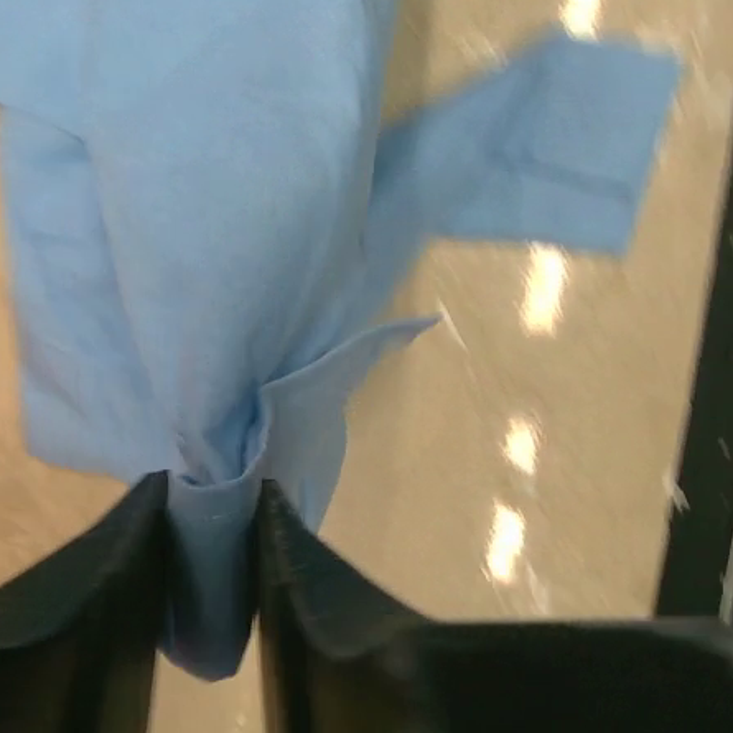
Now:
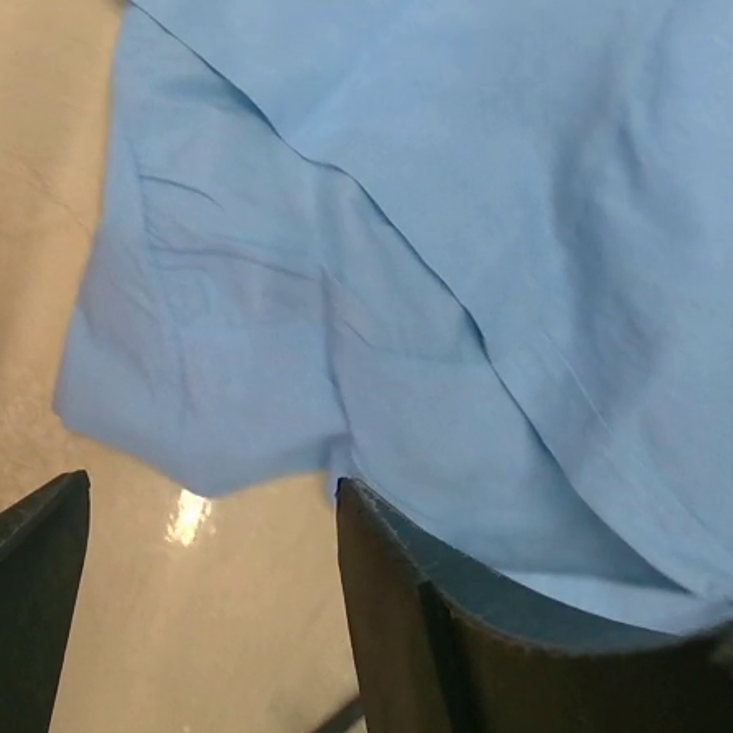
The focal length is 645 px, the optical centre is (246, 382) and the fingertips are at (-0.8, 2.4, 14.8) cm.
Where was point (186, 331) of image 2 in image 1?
[97, 362]
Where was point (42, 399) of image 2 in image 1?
[17, 448]
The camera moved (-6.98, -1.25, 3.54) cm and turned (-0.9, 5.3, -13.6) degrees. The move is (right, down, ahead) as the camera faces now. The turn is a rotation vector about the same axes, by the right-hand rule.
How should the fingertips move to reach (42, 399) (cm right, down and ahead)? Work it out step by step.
In image 1: (17, 448)
Lens distortion: small
Without the rotation = (17, 448) rotated by (0.9, -5.3, 13.6) degrees = (-60, 375)
Parallax in x = -60 − 42 = -102 px
Pixels from centre = -60 − 246 = -306 px
Depth = (focal length × move right − pixels from centre × move ahead) / parallax = (645 × (-6.98) − (-306) × 3.54) / (-102) = (-4502.1 − (-1083.24)) / (-102) = -3418.86 / (-102) = 33.5 cm
Right of the camera = (x − centre x) × depth / focal length = (42 − 246) × 33.5 / 645 = -10.6 cm
Down from the camera = (y − centre y) × depth / focal length = (399 − 382) × 33.5 / 645 = 0.9 cm
From the fingertips = (right, down, depth) − fingertips = (-10.6, 0.9, 33.5) − (-0.8, 2.4, 14.8) = (-9.8, -1.5, 18.7) cm
Between the fingers? no
